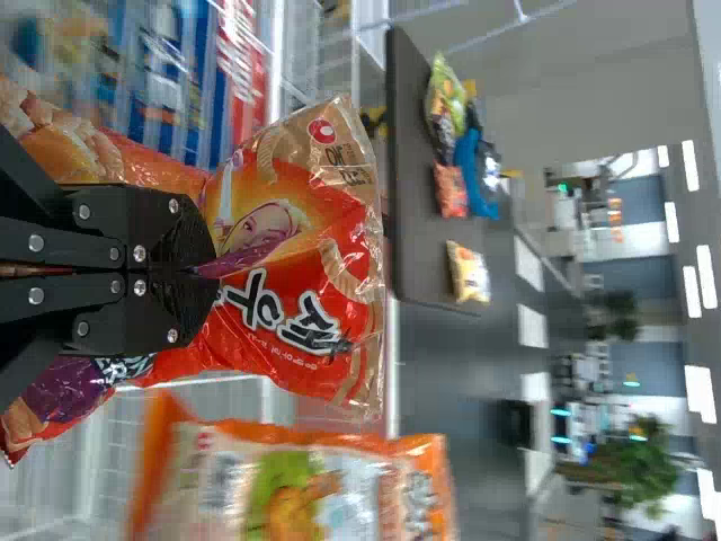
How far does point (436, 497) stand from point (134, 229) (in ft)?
0.92

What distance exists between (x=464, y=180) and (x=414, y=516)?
129.2 cm

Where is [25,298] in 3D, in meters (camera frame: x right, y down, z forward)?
(-0.072, 0.006, 0.093)

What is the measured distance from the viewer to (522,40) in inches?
60.45

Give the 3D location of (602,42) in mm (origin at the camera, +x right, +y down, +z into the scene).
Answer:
(753, -720, 1399)

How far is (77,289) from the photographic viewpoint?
0.353 feet

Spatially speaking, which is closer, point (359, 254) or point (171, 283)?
point (171, 283)

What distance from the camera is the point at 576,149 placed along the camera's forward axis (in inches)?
76.13

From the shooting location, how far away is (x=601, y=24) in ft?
4.59

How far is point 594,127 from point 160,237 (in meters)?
1.97

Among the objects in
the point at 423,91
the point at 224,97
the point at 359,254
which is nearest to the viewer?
the point at 359,254

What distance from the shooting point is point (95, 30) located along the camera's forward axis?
392 mm

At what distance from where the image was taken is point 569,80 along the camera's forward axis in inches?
59.30

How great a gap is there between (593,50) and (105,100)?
4.961 feet

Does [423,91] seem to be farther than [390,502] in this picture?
Yes

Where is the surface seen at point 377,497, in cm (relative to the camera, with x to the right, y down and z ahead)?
(0.8, 15.2, 29.2)

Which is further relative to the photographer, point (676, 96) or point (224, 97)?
point (676, 96)

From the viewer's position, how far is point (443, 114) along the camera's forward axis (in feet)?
4.36

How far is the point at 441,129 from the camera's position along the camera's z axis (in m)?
1.31

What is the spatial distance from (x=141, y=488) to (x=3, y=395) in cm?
23.4

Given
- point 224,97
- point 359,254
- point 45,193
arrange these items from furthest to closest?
1. point 224,97
2. point 359,254
3. point 45,193

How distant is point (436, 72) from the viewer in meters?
1.35

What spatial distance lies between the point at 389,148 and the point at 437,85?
31.9 cm
